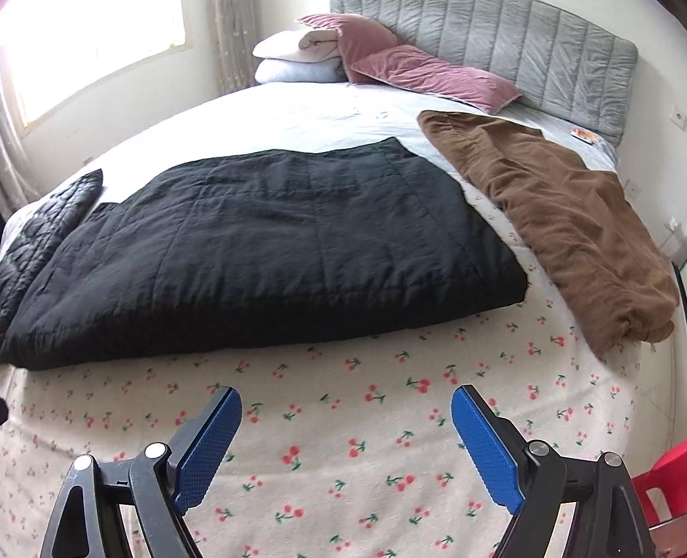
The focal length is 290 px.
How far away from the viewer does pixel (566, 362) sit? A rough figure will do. 9 inches.
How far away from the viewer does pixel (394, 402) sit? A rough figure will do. 8 inches.
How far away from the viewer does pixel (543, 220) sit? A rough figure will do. 12 inches.
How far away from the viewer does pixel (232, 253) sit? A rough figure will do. 10 inches.
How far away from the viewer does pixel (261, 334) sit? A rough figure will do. 9 inches.
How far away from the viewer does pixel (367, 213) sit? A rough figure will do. 12 inches.
